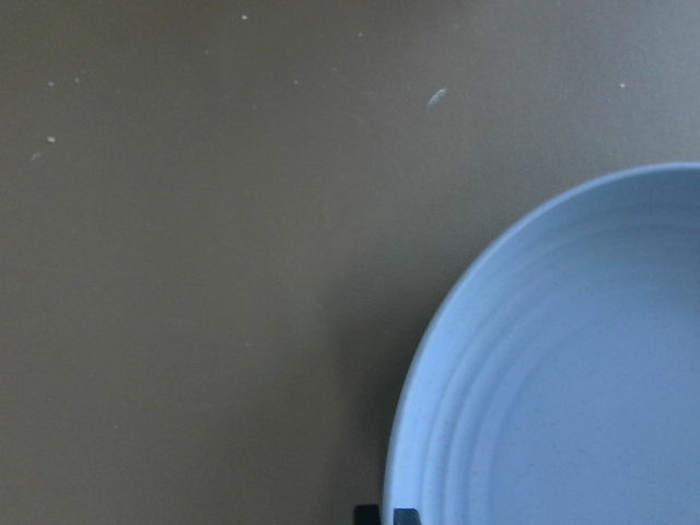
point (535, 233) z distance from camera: 7 in
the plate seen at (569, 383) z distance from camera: 7 in
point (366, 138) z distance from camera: 7 in
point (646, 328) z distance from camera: 7 in
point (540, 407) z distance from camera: 7 in
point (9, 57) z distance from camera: 7 in
